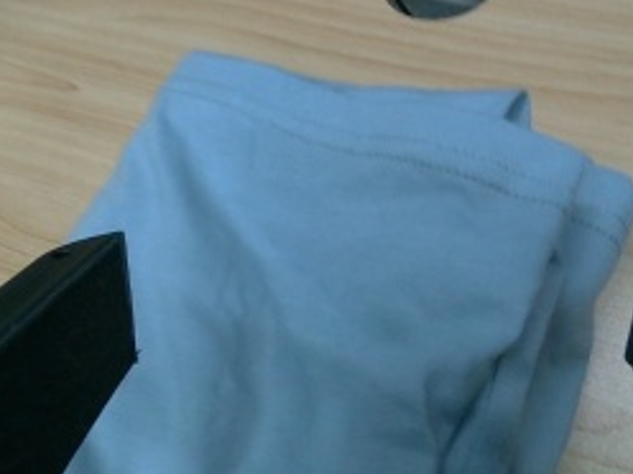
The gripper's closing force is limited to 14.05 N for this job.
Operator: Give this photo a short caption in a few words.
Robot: Folded blue fabric on a wooden surface
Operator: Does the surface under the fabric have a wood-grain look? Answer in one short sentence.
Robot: Yes, the surface shows a light wood grain.
Operator: Estimate how far from the lens the surface at column 228, row 189 is. Give it in inches. A rough figure will do.
Robot: The surface at column 228, row 189 sits about 7 inches away.
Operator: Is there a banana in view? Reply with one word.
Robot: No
Operator: Camera-to-surface at column 445, row 87 range? Give it in inches. A rough figure will do.
Robot: Maybe 9 inches.
Operator: Check whether the distance from the camera to the cloth at column 333, row 312 is below 4.4 inches.
Robot: No
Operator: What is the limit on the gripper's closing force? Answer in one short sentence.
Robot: The closing force is limited to 14.05 N.
Operator: Need to know the nearer one: the surface at column 481, row 286 or the surface at column 327, row 228.
Robot: The surface at column 481, row 286, I think.
